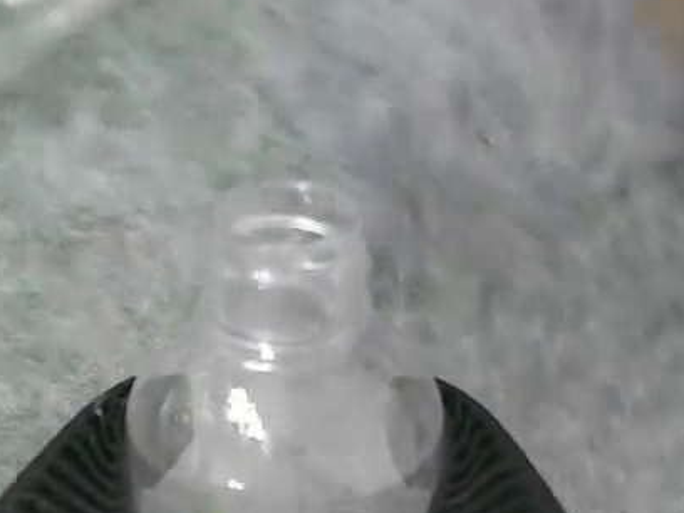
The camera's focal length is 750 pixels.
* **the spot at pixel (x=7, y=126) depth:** 0.142 m.
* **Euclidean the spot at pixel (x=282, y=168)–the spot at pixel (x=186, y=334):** 0.039 m.
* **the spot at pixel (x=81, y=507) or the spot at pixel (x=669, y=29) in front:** The spot at pixel (x=81, y=507).
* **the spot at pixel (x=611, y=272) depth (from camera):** 0.159 m.
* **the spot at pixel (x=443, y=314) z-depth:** 0.157 m.
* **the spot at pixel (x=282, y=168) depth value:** 0.148 m.
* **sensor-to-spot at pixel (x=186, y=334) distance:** 0.154 m.
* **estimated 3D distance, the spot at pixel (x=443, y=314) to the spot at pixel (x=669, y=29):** 0.072 m.
